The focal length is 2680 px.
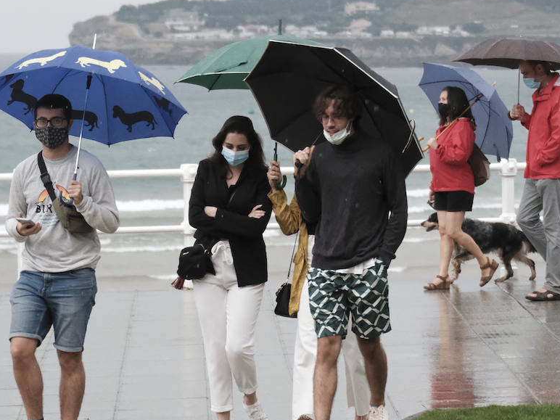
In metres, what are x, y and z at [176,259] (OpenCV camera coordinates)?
(-1.92, 0.92, 49.71)

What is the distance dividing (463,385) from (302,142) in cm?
289

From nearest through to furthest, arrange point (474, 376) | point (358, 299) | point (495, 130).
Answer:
1. point (358, 299)
2. point (474, 376)
3. point (495, 130)

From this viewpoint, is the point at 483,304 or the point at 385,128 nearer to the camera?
the point at 385,128

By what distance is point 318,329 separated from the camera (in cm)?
1287

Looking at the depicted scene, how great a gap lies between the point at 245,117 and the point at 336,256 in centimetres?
93

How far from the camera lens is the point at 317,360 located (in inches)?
506

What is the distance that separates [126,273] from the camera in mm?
44706

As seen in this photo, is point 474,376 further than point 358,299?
Yes

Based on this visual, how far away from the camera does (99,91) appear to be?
13645mm

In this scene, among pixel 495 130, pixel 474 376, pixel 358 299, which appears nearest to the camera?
pixel 358 299

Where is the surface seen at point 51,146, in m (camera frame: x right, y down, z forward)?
(-1.12, -0.31, 13.12)

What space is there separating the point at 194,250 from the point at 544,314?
7.49m

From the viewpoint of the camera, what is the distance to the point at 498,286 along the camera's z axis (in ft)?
75.3

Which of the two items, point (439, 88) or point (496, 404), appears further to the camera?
point (439, 88)

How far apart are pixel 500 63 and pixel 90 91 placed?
7.56m

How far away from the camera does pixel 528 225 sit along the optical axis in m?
21.3

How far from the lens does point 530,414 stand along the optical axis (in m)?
14.0

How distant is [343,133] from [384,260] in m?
0.63

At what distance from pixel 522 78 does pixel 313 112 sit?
310 inches

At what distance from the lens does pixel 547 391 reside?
15572 millimetres

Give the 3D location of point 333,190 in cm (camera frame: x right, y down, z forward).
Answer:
(25, -9, 1270)

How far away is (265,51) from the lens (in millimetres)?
13100
